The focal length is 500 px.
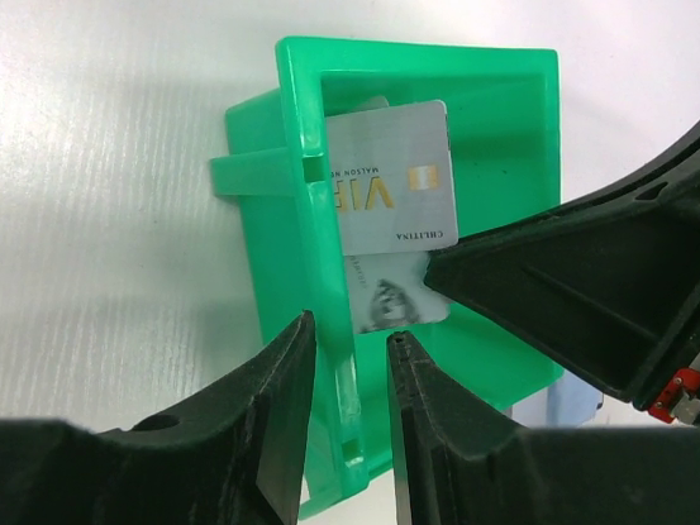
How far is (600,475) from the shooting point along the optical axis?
31mm

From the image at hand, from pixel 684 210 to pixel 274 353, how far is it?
121mm

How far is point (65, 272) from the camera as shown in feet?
0.581

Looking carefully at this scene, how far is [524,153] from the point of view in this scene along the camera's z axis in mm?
201

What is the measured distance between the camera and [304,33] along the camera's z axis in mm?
217

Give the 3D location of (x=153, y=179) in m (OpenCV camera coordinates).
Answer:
(-0.074, -0.031, 0.190)

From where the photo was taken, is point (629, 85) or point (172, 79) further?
point (629, 85)

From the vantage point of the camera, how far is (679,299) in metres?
0.144

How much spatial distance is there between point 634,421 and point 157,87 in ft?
1.537

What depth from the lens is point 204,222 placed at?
0.663 feet

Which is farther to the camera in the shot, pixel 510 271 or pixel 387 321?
pixel 387 321

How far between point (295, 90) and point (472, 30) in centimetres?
17.9

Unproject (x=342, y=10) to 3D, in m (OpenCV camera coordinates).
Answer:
(-0.003, -0.113, 0.226)

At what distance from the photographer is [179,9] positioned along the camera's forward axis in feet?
0.619

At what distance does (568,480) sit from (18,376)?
0.632 ft

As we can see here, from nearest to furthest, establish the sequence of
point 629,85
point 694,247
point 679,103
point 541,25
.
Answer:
point 694,247 → point 541,25 → point 629,85 → point 679,103

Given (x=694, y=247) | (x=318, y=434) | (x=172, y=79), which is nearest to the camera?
(x=694, y=247)

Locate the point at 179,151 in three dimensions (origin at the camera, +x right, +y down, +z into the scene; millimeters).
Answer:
(-65, -43, 194)

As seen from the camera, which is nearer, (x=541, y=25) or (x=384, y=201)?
(x=384, y=201)

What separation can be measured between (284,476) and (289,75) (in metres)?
0.100

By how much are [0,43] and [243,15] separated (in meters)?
0.084

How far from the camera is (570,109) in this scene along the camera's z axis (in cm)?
32.7

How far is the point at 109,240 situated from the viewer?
18.4 cm
